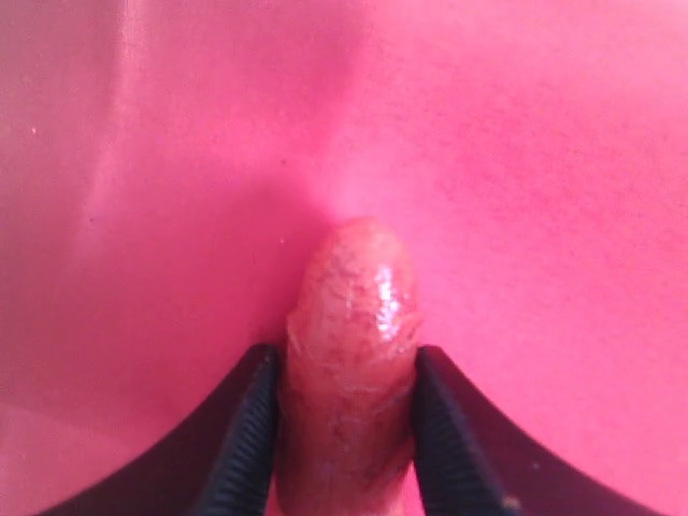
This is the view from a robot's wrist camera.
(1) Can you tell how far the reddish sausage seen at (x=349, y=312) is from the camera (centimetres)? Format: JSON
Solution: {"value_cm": 9.5}
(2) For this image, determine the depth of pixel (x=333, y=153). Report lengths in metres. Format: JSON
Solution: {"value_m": 0.116}
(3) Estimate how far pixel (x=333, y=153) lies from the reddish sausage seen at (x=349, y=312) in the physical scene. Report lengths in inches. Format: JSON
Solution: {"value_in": 1.5}
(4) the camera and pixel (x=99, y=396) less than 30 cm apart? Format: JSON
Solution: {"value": true}
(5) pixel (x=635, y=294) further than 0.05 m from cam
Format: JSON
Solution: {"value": true}
